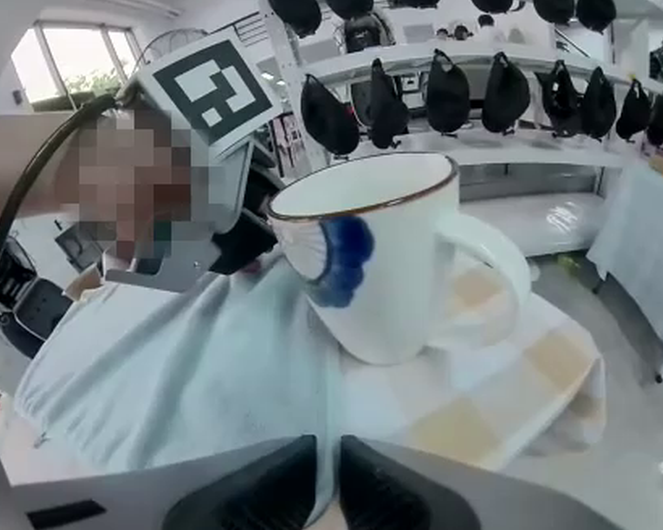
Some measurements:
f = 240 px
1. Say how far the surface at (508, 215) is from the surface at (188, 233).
1618 mm
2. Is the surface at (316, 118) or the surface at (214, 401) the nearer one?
The surface at (214, 401)
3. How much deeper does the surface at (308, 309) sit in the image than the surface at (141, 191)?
48 mm
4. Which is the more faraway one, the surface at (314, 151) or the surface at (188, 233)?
The surface at (314, 151)
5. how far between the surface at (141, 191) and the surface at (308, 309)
133 mm
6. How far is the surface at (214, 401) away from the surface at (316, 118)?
813 mm
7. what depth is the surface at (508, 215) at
1274 mm
